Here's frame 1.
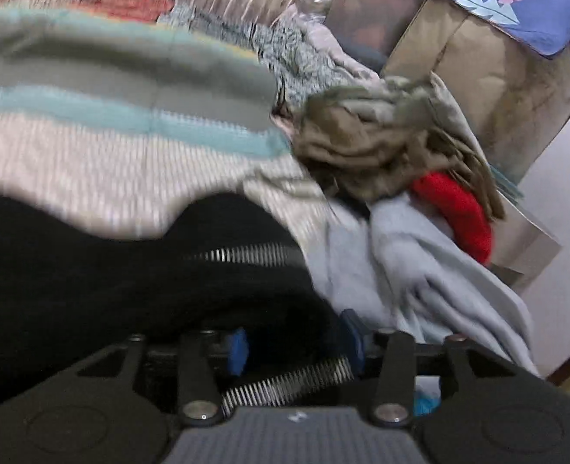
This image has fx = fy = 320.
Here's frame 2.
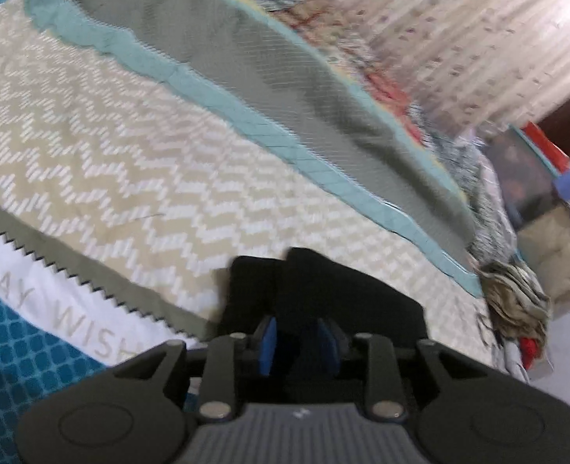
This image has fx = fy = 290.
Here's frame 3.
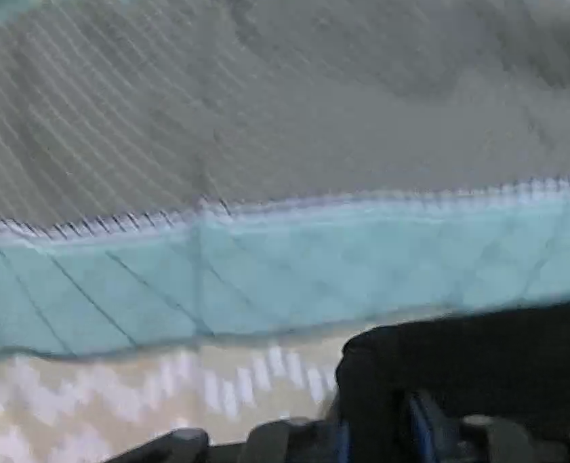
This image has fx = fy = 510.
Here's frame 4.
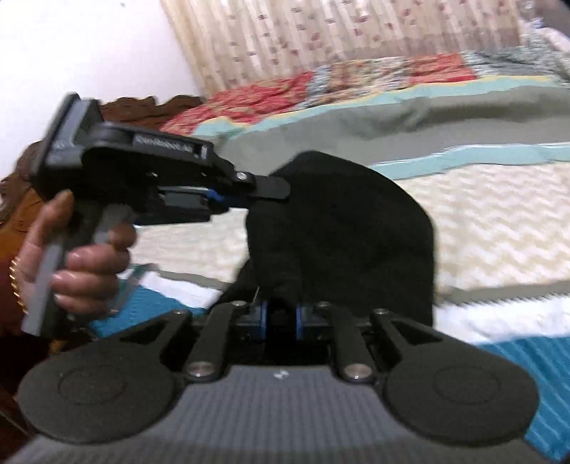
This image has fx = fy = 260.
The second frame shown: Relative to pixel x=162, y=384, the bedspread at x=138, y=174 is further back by 5.8 inches.
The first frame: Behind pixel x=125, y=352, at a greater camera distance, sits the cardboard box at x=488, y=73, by 15.8 inches.
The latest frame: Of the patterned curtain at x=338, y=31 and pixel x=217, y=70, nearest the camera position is the patterned curtain at x=338, y=31.
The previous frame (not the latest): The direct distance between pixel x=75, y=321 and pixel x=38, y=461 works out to 2.7 inches.
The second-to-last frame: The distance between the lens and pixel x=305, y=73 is 13.6 inches.
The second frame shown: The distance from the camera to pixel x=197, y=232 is 8.8 inches.
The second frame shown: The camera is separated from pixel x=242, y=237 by 10.1 inches.
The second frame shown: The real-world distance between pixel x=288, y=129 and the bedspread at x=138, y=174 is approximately 11.7 inches.
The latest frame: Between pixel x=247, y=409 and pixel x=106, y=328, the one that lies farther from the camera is pixel x=106, y=328.
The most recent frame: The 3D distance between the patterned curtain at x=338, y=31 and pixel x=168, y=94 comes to 39.3 inches.
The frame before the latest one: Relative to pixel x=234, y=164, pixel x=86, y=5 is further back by 2.7 inches.
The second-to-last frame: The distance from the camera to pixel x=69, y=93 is 12.9 inches.
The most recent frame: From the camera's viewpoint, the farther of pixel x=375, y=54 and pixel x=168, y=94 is pixel x=168, y=94.
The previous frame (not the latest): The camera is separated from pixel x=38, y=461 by 6.2 inches.
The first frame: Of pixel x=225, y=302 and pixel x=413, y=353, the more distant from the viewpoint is pixel x=225, y=302.
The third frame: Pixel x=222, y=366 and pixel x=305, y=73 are 9.1 inches apart.
